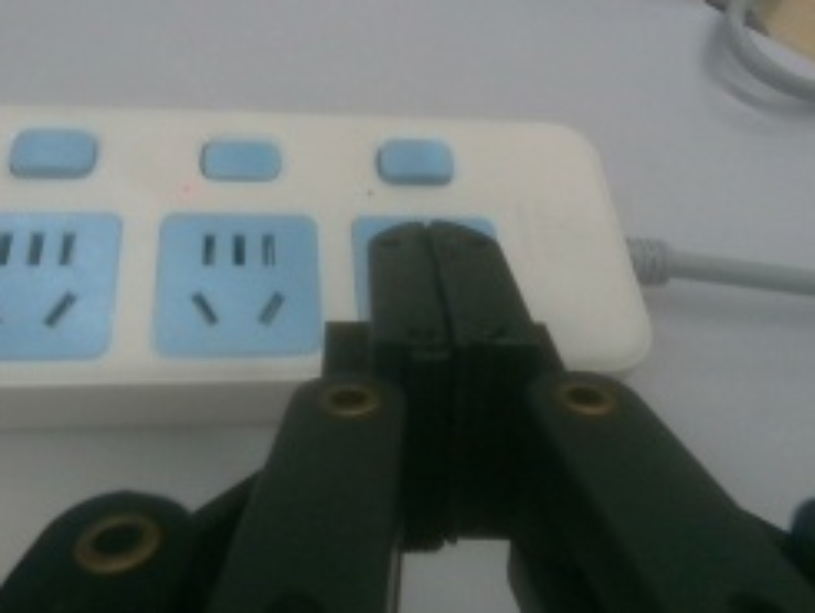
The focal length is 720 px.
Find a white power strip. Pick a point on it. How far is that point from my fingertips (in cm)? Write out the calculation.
Where the fingertips would meet: pixel (420, 277), depth ≈ 11.2 cm
White power strip: pixel (117, 266), depth ≈ 15.2 cm
Forward = object depth - fingertip depth = 15.2 - 11.2 = 4.0 cm
Right of the fingertips ≈ -6.0 cm
Down from the fingertips ≈ 0.0 cm
Straight-line distance = √(forward² + right² + down²) = √(4.0² + (-6.0)² + 0.0²) = 7.2 cm
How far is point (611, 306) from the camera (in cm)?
16.6
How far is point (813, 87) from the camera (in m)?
0.254
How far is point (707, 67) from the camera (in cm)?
26.5
